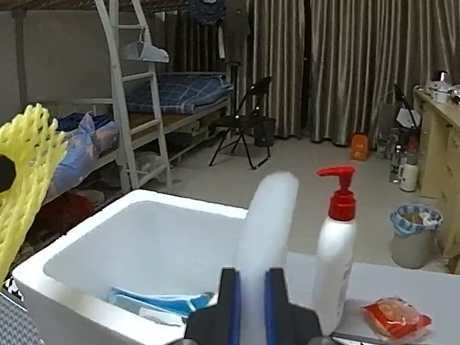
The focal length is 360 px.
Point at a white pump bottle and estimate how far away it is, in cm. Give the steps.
Position in the image: (335, 250)
Opposite edges: (316, 249), (353, 250)
Apparent span = sqrt((353 - 316)^2 + (250 - 249)^2) = 37 px
Real span ≈ 3.7 cm
Depth = focal length * real span / apparent span = 360 * 3.7 / 37 = 36.0 cm
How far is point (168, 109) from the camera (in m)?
3.041
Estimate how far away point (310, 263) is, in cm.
52.0
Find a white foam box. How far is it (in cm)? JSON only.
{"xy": [65, 291], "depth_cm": 21.2}
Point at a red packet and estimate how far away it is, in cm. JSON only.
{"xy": [396, 317], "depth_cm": 37.1}
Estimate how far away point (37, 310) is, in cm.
22.1
